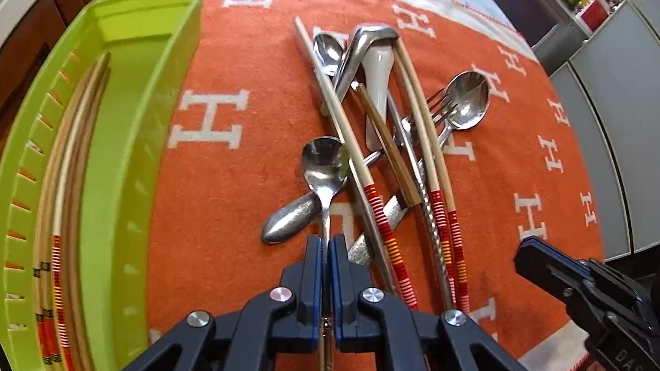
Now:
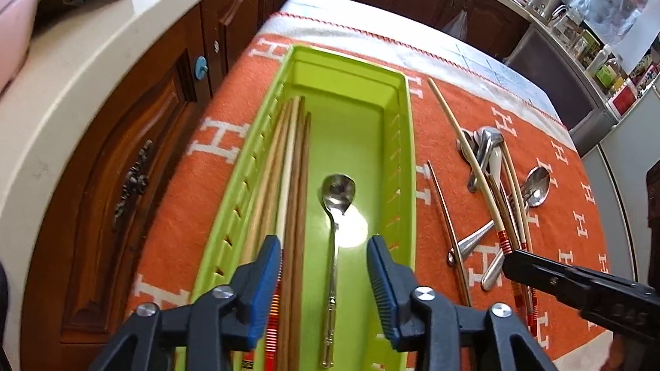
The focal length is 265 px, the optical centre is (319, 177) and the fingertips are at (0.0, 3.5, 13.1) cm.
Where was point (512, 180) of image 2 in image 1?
[412, 91]
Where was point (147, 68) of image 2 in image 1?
[1, 81]
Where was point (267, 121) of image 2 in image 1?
[45, 98]
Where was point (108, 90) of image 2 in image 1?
out of view
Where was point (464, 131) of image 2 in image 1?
[321, 32]
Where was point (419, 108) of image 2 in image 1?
[258, 20]
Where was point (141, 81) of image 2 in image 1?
out of view
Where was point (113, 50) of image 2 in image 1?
out of view
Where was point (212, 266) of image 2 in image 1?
out of view
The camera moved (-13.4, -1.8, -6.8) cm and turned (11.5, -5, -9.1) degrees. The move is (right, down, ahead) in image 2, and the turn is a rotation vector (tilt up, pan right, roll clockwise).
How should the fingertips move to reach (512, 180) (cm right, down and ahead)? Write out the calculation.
Same point in image 1: (412, 91)
Lens distortion: too large to triangulate
Estimated depth ≈ 24.7 cm
Right of the camera ≈ 22.4 cm
Down from the camera ≈ 0.3 cm
From the fingertips = (right, down, depth) - fingertips = (22.4, 0.3, 24.7) - (0.0, 3.5, 13.1) = (22.4, -3.2, 11.6) cm
If I closed now, would that point be between the fingertips? no
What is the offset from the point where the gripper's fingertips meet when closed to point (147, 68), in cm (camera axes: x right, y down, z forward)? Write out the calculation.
Same point in image 1: (1, 81)
Lens distortion: too large to triangulate
Estimated depth ≈ 22.0 cm
Right of the camera ≈ -18.3 cm
Down from the camera ≈ -11.6 cm
From the fingertips = (right, down, depth) - fingertips = (-18.3, -11.6, 22.0) - (0.0, 3.5, 13.1) = (-18.3, -15.1, 8.9) cm
If I closed now, would that point be between the fingertips? no
